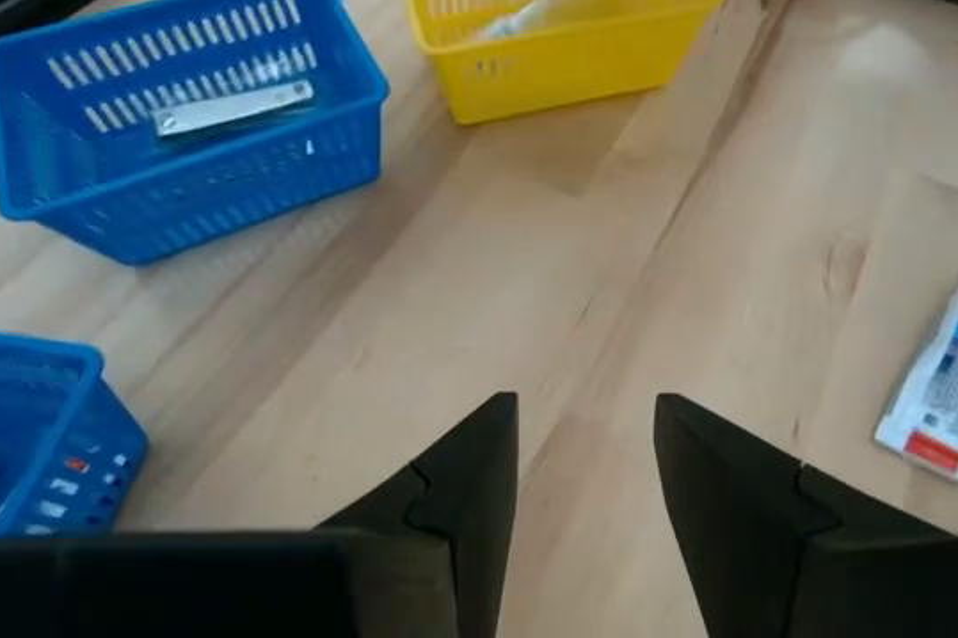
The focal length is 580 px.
- Would a 7 inches advance of the TCP along its approach vector fall short of the white tube seen at (x=950, y=377)? Write 1 for yes and 0 for no.
- 0
- Which way should I jog the tool to line it up with the white tube seen at (x=950, y=377), left or right?
- Right.
